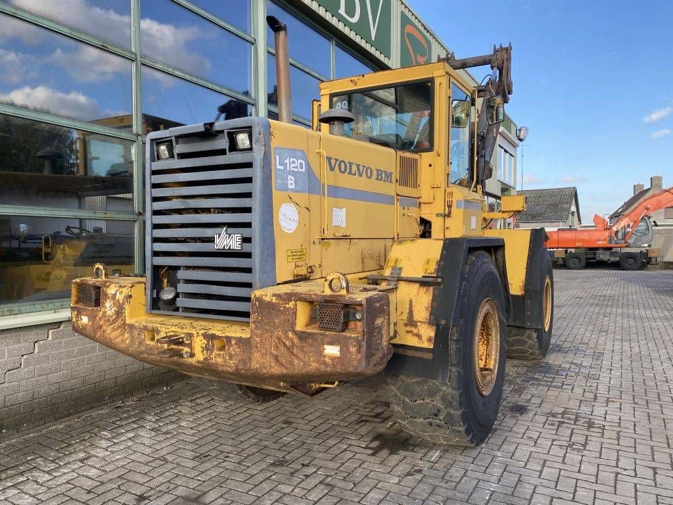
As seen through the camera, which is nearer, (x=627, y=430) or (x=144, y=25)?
(x=627, y=430)

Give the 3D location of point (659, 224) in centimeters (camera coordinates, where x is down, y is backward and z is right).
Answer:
(-184, -3256, 2128)

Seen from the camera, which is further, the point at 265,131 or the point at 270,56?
the point at 270,56

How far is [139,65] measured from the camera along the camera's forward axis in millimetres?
5434

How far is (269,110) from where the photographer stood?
746 centimetres

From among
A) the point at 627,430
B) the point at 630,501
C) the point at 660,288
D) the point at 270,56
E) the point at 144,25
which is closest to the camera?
the point at 630,501

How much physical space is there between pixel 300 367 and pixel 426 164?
246 centimetres

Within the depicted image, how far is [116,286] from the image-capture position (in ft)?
11.6

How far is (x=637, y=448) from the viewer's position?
373cm

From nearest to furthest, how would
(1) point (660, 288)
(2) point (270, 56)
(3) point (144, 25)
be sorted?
1. (3) point (144, 25)
2. (2) point (270, 56)
3. (1) point (660, 288)

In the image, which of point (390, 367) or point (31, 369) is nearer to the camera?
point (390, 367)

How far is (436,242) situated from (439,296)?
1.61ft

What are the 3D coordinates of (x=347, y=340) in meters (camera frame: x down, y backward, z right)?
(0.48, -2.67, 0.06)

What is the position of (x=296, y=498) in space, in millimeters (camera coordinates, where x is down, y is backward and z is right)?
(1502, -3023, -247)

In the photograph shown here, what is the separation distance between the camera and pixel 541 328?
19.4 ft

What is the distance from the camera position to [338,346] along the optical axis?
269cm

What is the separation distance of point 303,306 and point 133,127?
367 centimetres

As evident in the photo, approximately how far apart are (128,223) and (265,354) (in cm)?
319

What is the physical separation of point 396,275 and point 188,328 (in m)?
1.42

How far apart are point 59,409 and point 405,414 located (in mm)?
3144

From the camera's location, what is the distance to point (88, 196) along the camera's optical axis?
4.93m

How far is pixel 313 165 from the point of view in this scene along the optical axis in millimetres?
3398

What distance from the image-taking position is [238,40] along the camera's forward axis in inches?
272
